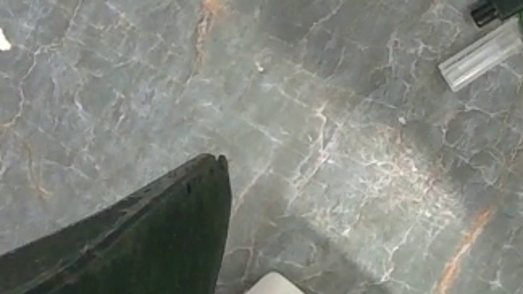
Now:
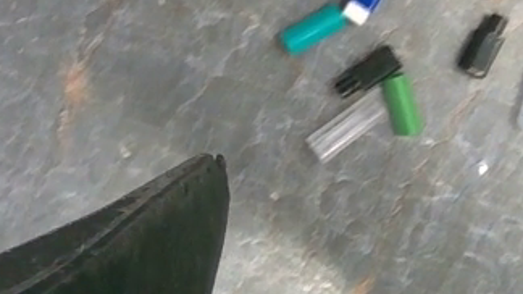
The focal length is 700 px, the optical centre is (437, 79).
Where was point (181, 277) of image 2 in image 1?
on the gripper
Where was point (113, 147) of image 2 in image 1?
[248, 61]
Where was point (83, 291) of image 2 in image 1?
on the gripper
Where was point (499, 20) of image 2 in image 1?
out of view
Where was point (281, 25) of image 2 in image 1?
out of view
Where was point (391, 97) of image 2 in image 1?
out of view
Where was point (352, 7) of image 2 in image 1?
out of view
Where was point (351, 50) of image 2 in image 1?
out of view
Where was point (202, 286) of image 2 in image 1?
on the gripper
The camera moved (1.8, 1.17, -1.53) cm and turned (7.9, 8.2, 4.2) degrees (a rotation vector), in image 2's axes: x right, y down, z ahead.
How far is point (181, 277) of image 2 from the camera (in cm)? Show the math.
Match in image 1: it moves with the camera, so can't triangulate
Estimated depth ≈ 12.1 cm
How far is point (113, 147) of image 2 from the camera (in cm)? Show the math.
Match in image 1: (248, 61)
Lens distortion: small
Without the rotation = (248, 61) rotated by (-7.9, -8.2, -4.2) degrees = (136, 178)
Shift in y = 178 - 147 = 31 px
Pixels from centre = 178 - 79 = 99 px
Depth = (focal length * move down - pixels from centre * move ahead) / shift = (700 * 1.17 - 99 * (-1.53)) / 31 = (819 - (-151.47)) / 31 = 970.47 / 31 = 31.3 cm
